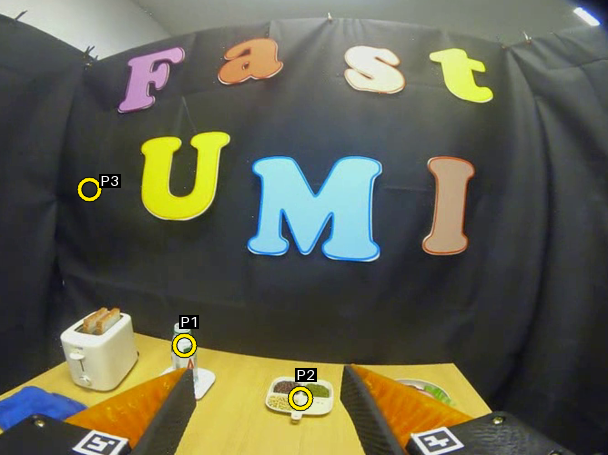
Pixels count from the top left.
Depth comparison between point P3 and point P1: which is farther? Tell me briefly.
Point P3 lies farther out.
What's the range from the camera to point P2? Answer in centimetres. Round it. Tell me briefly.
Roughly 60 cm.
